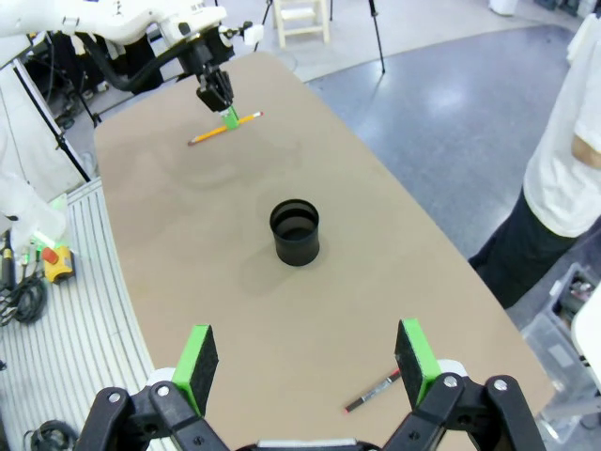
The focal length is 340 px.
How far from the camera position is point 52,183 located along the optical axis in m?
1.725

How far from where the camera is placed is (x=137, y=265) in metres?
0.643

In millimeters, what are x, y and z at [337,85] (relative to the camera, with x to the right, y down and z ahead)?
(269, -1087, 2315)

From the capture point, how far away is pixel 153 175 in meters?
0.757

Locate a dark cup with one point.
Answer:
[294, 232]

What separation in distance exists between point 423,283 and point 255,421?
1.241 ft

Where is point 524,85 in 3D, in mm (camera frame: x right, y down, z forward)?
(1947, -1300, 2315)

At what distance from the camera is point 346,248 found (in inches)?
25.02

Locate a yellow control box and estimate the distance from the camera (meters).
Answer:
(55, 264), 0.742 meters

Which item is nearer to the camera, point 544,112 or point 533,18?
point 544,112

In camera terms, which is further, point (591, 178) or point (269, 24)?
point (269, 24)

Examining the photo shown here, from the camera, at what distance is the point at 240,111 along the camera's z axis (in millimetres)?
845

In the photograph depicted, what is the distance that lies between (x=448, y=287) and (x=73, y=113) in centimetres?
314.0

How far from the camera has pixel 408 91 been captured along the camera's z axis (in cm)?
226.0

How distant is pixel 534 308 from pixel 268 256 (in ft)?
4.975

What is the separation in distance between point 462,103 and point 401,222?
2.050 m

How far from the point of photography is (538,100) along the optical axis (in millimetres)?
2220

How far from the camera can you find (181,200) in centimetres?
71.5

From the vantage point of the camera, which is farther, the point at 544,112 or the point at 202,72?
the point at 544,112
